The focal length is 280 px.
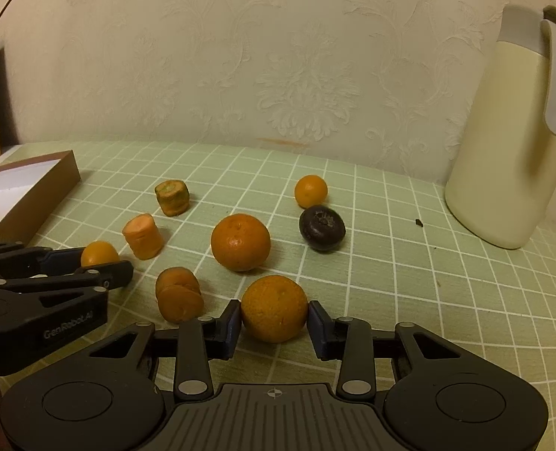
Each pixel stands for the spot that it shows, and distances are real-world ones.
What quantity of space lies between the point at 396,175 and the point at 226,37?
1.002ft

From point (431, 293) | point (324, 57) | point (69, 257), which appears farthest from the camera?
point (324, 57)

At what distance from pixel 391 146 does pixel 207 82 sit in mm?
284

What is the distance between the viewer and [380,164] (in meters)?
0.388

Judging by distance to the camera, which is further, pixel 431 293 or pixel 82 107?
pixel 82 107

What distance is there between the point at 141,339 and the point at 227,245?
12.0 cm

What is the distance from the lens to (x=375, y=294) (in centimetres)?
19.8

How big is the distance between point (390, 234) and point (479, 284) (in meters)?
0.103

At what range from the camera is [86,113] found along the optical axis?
442 millimetres

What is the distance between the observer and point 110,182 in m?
0.316

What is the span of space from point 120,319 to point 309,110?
1.115 ft

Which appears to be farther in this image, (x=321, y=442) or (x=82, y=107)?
(x=82, y=107)

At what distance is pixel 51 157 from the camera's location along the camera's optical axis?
11.67 inches

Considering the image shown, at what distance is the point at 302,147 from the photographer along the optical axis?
403 mm

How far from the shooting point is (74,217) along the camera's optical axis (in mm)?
257

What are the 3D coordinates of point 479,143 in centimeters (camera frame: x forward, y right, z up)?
(23.1, 21.4, 9.1)

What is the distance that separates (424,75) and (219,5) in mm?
293

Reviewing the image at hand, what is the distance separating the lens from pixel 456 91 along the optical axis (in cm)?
28.9

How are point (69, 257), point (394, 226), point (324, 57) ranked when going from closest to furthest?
point (69, 257), point (394, 226), point (324, 57)

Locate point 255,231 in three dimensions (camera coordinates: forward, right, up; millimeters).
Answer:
(196, -16, -4)

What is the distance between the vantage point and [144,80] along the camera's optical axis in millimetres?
386

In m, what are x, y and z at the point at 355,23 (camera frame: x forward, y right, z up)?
(0.278, 0.099, 0.259)

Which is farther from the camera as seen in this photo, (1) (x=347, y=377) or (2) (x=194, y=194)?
(2) (x=194, y=194)
